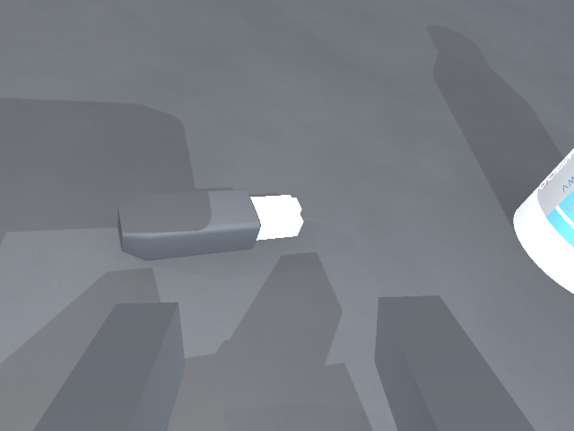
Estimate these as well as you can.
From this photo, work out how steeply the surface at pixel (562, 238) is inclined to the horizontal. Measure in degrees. 88
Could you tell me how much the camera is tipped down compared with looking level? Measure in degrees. 43
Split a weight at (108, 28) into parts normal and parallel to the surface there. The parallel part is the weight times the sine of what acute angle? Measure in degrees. 0
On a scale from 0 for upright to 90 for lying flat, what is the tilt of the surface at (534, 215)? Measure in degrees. 0
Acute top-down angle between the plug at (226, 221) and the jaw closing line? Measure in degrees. 19
